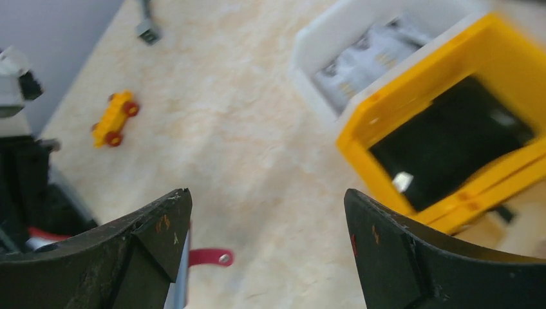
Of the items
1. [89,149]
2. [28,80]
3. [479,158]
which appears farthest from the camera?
[89,149]

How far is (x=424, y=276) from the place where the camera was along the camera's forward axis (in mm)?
69

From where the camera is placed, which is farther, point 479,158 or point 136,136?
point 136,136

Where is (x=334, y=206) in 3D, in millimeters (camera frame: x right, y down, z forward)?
(73, 60, 333)

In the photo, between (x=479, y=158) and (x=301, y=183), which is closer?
(x=479, y=158)

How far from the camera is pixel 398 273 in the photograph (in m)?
0.08

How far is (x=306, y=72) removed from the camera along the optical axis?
0.37 meters

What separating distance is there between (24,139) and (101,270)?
24.5 centimetres

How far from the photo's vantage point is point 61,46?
63.0cm

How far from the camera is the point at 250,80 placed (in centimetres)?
43.3

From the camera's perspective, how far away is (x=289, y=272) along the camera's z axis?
33.3cm

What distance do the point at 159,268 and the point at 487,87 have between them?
344 mm

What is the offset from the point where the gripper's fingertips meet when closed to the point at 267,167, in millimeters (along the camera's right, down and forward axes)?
(-4, -5, 232)

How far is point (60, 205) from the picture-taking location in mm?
510

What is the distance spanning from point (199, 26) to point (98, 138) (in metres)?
0.28

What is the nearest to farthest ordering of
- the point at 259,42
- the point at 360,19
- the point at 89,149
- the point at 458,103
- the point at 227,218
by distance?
1. the point at 458,103
2. the point at 360,19
3. the point at 227,218
4. the point at 259,42
5. the point at 89,149

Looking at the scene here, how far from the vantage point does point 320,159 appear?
355 mm

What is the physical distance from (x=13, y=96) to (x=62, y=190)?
16.35 inches

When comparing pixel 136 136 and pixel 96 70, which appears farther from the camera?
pixel 96 70

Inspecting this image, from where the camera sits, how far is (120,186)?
486 millimetres

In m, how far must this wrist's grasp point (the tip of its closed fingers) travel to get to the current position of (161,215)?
0.06

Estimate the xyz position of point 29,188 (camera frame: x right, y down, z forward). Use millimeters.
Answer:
(-208, 27, 234)

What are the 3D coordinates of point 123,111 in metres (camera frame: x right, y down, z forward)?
(-0.274, -0.083, 0.506)

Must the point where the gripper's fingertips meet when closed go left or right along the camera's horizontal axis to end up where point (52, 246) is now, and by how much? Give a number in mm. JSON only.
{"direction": "left", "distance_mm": 56}

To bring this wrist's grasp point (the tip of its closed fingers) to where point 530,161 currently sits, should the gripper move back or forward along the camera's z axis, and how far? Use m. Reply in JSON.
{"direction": "forward", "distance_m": 0.058}

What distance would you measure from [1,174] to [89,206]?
31.0 cm

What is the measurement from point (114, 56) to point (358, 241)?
25.91 inches
